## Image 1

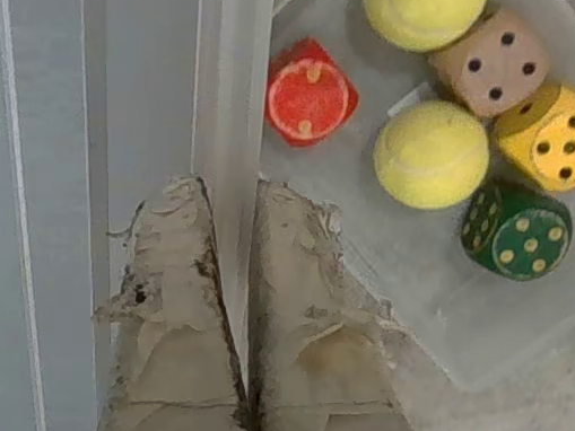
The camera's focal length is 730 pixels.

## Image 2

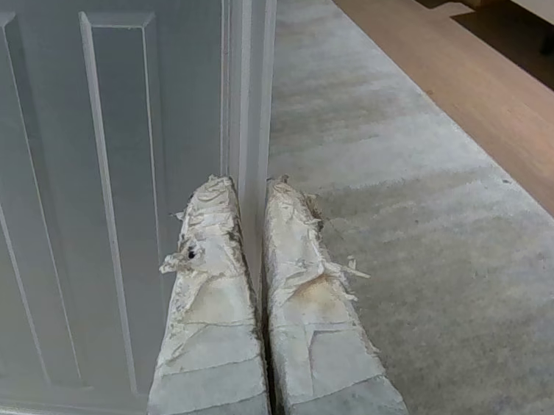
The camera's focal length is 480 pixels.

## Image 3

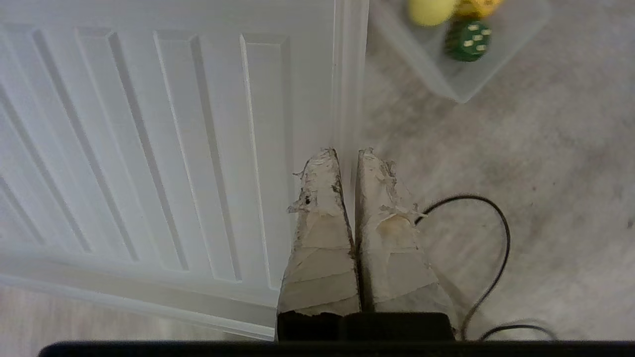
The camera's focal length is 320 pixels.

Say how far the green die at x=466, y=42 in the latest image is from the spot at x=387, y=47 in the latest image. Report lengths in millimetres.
roughly 114mm
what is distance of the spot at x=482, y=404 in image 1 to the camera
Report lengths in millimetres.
575mm or so.
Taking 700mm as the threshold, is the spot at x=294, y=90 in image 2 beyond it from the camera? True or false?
True.
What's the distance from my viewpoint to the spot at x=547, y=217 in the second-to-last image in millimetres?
1036mm from the camera.
